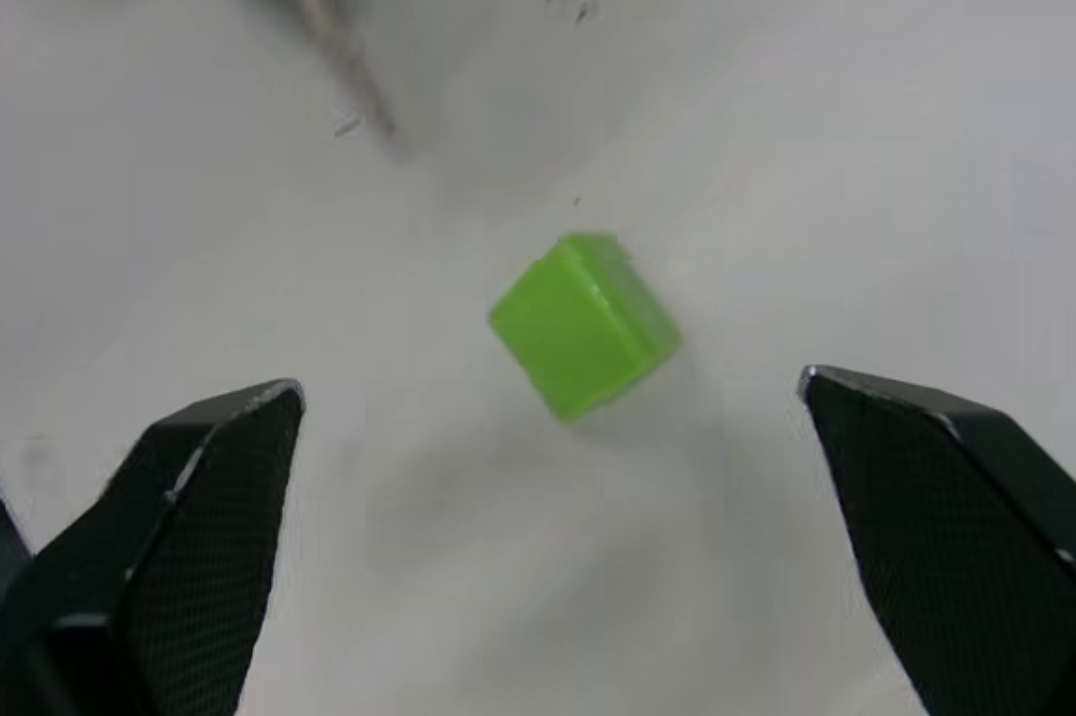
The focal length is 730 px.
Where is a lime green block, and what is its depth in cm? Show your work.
Position in the image: (582, 322)
Edges: (538, 260), (628, 386)
Size in the image = sqrt((628 - 538)**2 + (386 - 260)**2) = 155 px
Actual size ~ 3.0 cm
Distance from the camera = focal length * actual size / size in the image = 730 * 3.0 / 155 = 14.1 cm
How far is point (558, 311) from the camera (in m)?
0.141
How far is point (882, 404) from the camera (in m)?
0.082
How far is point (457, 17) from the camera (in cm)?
17.2
